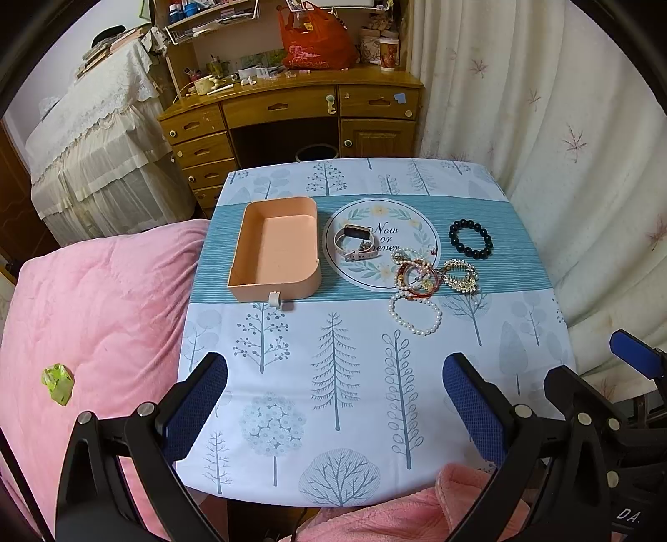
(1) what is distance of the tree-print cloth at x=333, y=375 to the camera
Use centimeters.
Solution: Approx. 32.0 cm
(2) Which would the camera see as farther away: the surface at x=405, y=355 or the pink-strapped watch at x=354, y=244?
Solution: The pink-strapped watch at x=354, y=244
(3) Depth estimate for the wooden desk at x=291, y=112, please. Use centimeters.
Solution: Approx. 88.7 cm
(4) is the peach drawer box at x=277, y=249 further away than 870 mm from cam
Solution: No
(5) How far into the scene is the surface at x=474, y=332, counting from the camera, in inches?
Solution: Approx. 13.2 in
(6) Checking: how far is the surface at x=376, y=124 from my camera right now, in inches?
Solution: Approx. 36.8 in
